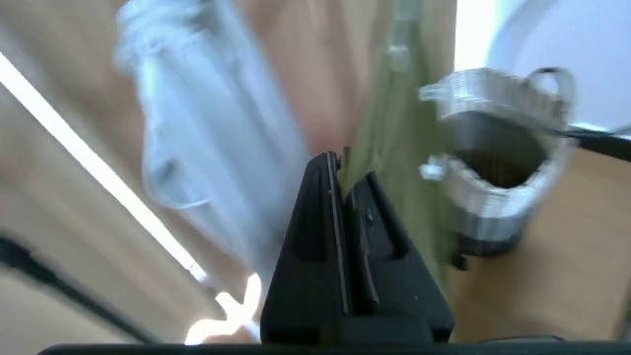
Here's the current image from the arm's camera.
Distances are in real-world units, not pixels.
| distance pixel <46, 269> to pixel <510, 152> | 1273 mm |
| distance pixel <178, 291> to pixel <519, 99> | 1169 mm |
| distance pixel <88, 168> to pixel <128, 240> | 200 mm |
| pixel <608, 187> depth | 1123 mm |
